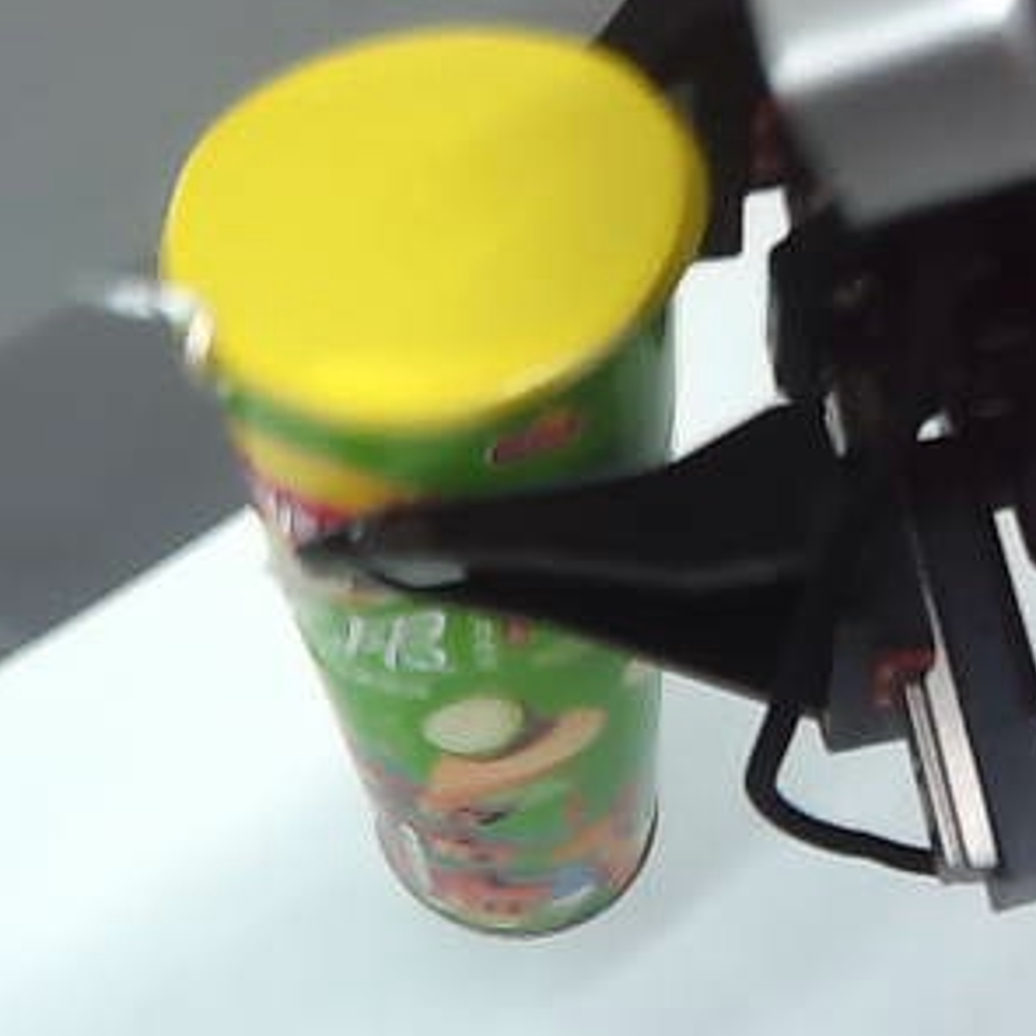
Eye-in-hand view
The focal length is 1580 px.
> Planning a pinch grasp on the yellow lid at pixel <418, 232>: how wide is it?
2.8 inches
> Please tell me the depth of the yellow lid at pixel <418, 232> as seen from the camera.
8.5 inches
